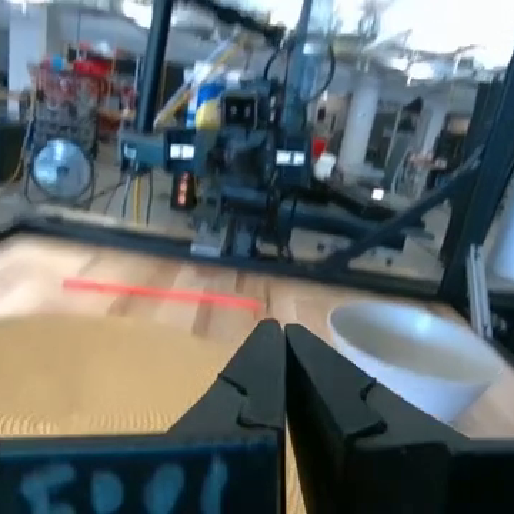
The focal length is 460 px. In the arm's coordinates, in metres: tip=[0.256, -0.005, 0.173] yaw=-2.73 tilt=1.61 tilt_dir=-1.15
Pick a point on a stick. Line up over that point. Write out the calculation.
Stick: at (166, 293)
Where the gripper would land: below the picture
Error right in the picture ≈ -0.069 m
Error up in the picture ≈ 0.322 m
Picture right, in the arm's axes = (cos(yaw), sin(yaw)) = (cos(-2.73), sin(-2.73)) = (-0.916, -0.400)
Picture up, in the arm's axes = (-sin(yaw), cos(yaw)) = (0.400, -0.916)
Move = error right * picture right + error up * picture up = -0.069 * (-0.916, -0.400) + 0.322 * (0.400, -0.916) = (0.192, -0.267) m
Goal = tip + move = (0.256, -0.005) + (0.192, -0.267) = (0.448, -0.272) m
Distance to move = sqrt(0.192^2 + (-0.267)^2) = 0.329 m
Lined up already (within 0.02 m)? 0.329 >= 0.02, so no
